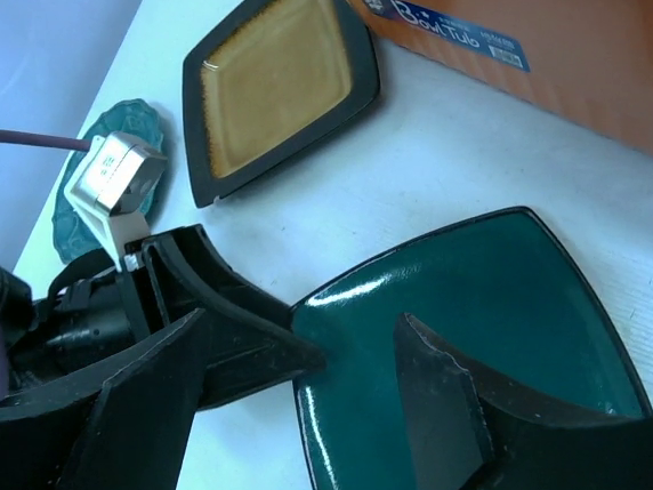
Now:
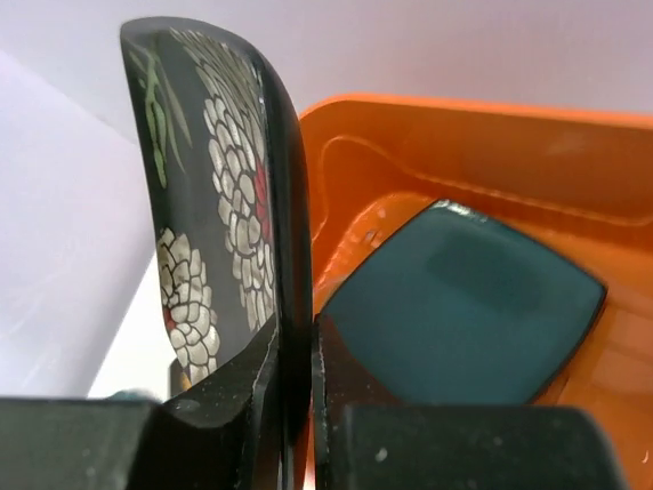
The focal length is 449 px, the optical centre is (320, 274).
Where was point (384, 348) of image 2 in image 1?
out of view
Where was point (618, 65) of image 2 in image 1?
out of view
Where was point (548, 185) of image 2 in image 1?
out of view
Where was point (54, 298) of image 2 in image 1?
out of view
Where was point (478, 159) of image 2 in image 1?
out of view
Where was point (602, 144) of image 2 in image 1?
out of view
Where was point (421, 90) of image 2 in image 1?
out of view
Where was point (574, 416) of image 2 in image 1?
on the gripper
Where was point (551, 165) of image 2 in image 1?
out of view
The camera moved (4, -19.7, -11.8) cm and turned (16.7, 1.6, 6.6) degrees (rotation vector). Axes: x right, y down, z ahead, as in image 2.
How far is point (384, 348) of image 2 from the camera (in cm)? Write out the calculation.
In image 1: out of view, so can't triangulate
Depth ≈ 37.1 cm
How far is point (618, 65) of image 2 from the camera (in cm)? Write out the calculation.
In image 1: out of view, so can't triangulate
Depth ≈ 32.4 cm
